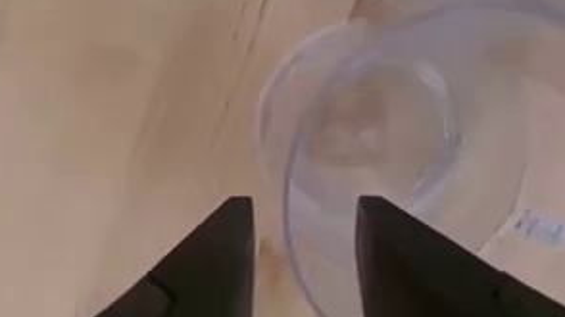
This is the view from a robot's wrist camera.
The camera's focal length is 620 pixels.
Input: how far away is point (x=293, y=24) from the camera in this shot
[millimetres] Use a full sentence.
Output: From where the picture was taken, point (x=293, y=24) is about 200 mm away.
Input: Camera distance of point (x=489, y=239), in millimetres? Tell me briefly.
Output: Looking through the camera, point (x=489, y=239) is about 209 mm away.
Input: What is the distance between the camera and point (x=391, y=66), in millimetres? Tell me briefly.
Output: Judging by eye, point (x=391, y=66) is 188 mm from the camera.
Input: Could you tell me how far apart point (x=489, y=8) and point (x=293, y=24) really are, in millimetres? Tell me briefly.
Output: From point (x=489, y=8) to point (x=293, y=24) it is 63 mm.
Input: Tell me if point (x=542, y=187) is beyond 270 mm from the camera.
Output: No
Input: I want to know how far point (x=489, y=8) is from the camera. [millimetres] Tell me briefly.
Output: Point (x=489, y=8) is at a depth of 200 mm.
